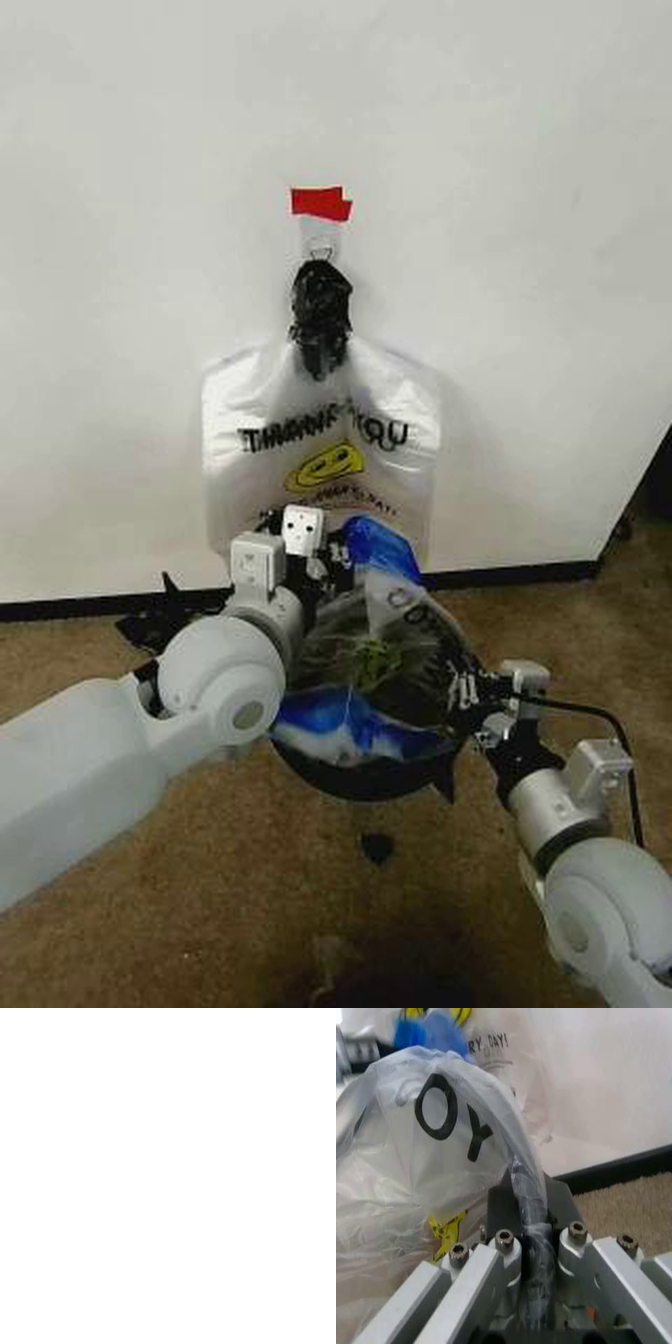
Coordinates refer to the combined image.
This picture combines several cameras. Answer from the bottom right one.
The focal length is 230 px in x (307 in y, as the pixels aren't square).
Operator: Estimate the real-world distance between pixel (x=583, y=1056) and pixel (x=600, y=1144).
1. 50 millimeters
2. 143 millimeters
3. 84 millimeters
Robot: 2
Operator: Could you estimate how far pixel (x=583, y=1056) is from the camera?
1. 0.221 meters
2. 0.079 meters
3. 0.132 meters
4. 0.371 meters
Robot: 4
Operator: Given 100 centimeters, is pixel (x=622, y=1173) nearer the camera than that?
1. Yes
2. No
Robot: 1
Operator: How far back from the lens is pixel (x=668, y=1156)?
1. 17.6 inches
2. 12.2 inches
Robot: 1
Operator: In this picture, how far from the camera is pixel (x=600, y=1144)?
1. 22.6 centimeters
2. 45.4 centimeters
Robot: 2
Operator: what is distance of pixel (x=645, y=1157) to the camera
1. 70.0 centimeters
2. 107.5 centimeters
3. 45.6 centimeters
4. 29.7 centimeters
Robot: 3
